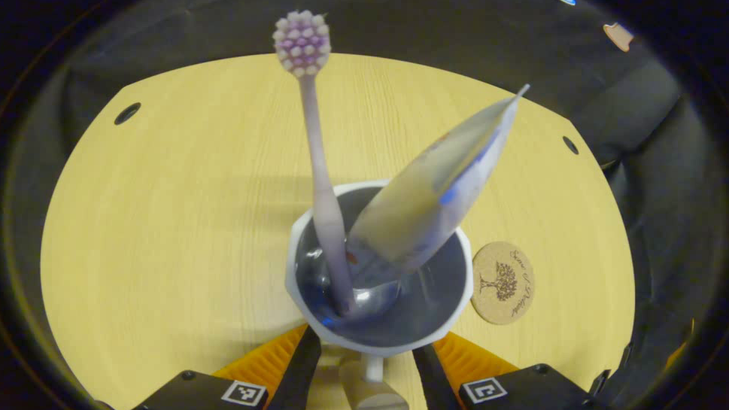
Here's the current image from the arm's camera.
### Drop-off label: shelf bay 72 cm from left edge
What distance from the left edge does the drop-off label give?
72 cm

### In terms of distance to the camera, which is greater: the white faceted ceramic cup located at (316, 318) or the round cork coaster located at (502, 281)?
the round cork coaster

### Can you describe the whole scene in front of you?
I'm looking down at a pale wooden table with a white cup on it, dark inside, holding a toothbrush and a tube. A round cork coaster with a dark tree design lies to the right of the cup. My gripper's orange and black fingers are at the bottom of the view, and dark material surrounds the table.

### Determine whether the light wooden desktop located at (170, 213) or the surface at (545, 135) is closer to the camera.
the light wooden desktop located at (170, 213)

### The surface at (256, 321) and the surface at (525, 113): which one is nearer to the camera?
the surface at (256, 321)

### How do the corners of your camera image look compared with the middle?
Much darker, with black vignetting

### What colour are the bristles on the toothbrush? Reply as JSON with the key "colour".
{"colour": "purple and white"}

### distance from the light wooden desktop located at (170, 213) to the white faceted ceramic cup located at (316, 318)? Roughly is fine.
20 centimetres

